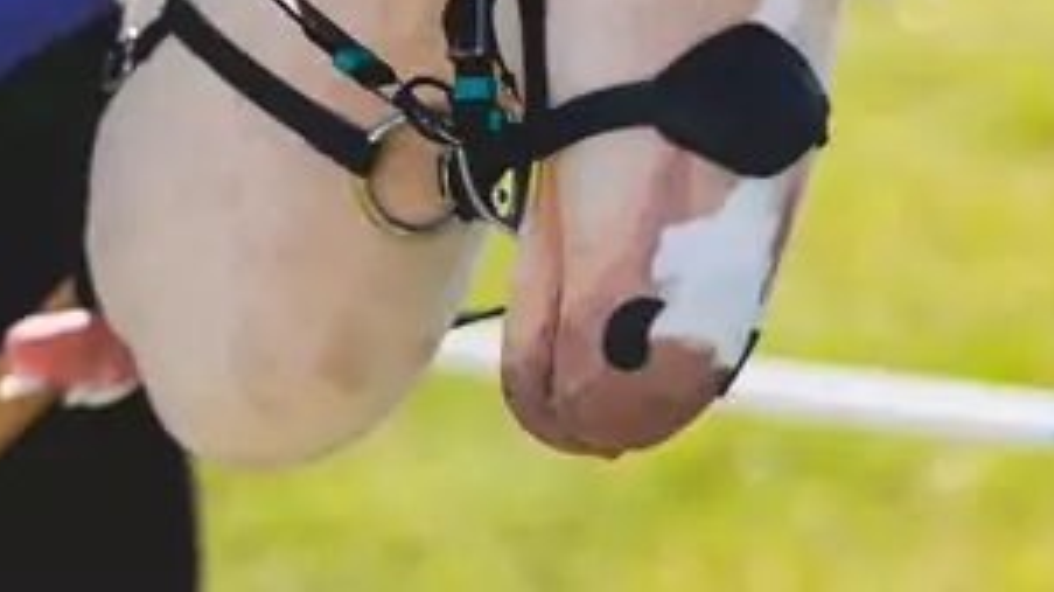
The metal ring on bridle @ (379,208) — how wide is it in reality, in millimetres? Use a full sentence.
The physical width of the metal ring on bridle @ (379,208) comes out to 38 millimetres.
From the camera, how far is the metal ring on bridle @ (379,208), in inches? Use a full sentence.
In camera coordinates, the metal ring on bridle @ (379,208) has a depth of 63.6 inches.
